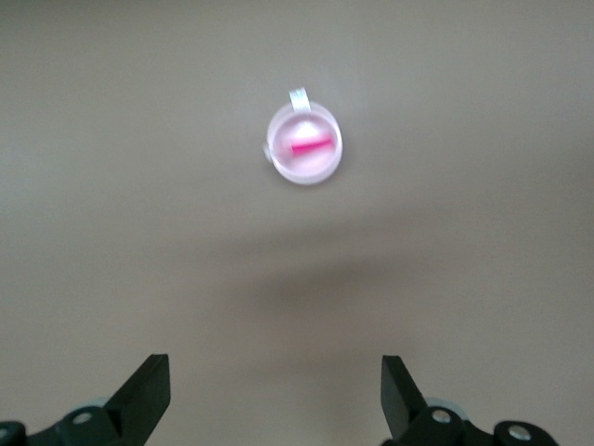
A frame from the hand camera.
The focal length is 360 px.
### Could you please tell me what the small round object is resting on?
The small round object is resting on a plain greyish-beige surface.

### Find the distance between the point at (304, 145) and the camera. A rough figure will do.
509 mm.

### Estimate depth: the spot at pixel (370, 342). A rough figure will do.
593 mm.

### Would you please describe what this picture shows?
A small round, pale pink and white object with a bright pink streak sits on a plain greyish-beige surface, with two black gripper fingers at the bottom edge of the view.

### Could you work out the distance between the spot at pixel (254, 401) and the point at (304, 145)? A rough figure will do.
443 mm.

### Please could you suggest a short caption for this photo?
Gripper facing a small round pink-and-white object

